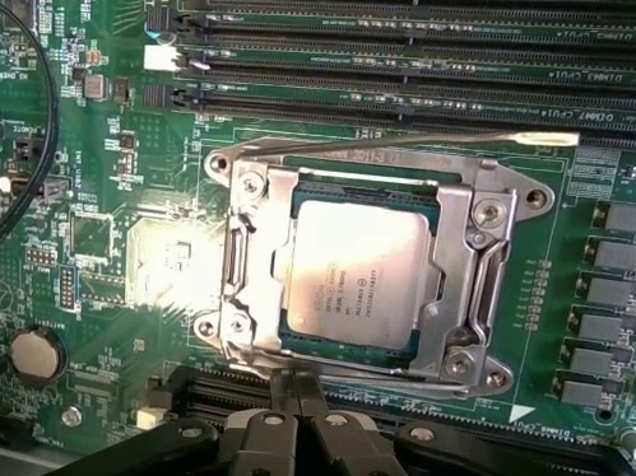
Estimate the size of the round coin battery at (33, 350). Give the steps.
Real size: about 2.2 cm
Opposite edges: (20, 332), (54, 378)
Size in the image = sqrt((54 - 20)^2 + (378 - 332)^2) = 57 px
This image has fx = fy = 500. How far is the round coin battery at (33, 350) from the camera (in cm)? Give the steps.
Distance from the camera = focal length * real size / size in the image = 500 * 2.2 / 57 = 19.3 cm
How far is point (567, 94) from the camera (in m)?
0.133
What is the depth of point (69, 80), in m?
0.168
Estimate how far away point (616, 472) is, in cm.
14.0
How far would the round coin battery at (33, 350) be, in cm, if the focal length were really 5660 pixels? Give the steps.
Distance from the camera = focal length * real size / size in the image = 5660 * 2.2 / 57 = 218.5 cm
